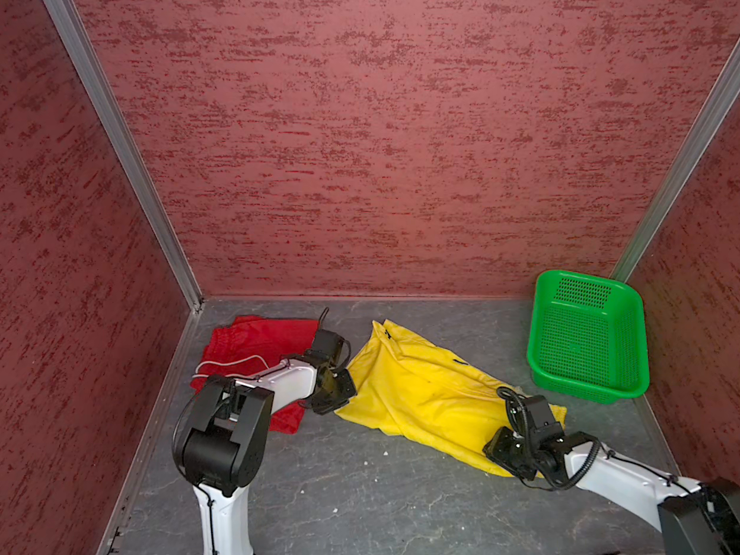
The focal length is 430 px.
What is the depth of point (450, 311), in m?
1.22
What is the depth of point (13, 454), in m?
0.66
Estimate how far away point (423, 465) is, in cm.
92.4
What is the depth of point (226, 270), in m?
1.20
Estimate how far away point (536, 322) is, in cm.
106.8
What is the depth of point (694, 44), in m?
0.79
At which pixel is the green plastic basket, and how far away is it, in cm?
(588, 340), 113.7 cm
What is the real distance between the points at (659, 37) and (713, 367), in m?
0.63
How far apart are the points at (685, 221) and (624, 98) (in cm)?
31.6
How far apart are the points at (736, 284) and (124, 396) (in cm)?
126.4
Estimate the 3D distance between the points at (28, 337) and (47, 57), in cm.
47.2
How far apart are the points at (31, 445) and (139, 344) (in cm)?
35.1
